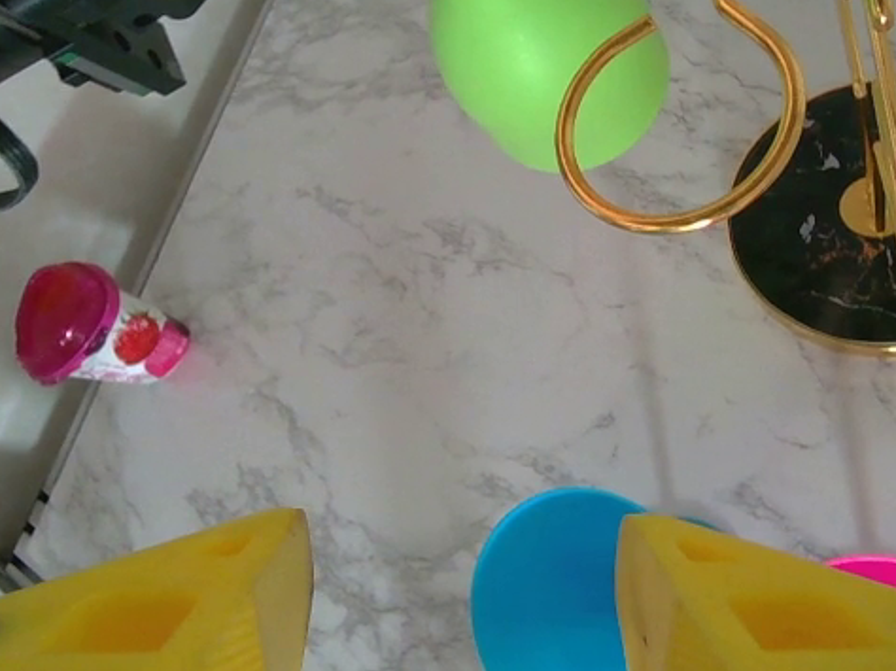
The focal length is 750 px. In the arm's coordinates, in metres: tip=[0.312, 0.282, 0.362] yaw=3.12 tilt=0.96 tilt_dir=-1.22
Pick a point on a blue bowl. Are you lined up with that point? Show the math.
Blue bowl: pixel (545, 619)
Going straight down, the gripper lands at: (788, 593)
Offset right in the image ≈ -0.069 m
Offset up in the image ≈ -0.010 m
Image right, in the arm's axes = (cos(yaw), sin(yaw)) = (cos(3.12), sin(3.12)) = (-1.000, 0.022)
Image up, in the arm's axes = (-sin(yaw), cos(yaw)) = (-0.022, -1.000)
Move = offset right × image right + offset up × image up = -0.069 × (-1.000, 0.022) + (-0.010) × (-0.022, -1.000) = (0.069, 0.008) m
New position = tip + move = (0.312, 0.282) + (0.069, 0.008) = (0.381, 0.290) m
Length of the move = √(0.069² + 0.008²) = 0.069 m
Lined up (within 0.02 m)? 0.069 ≥ 0.02, so no
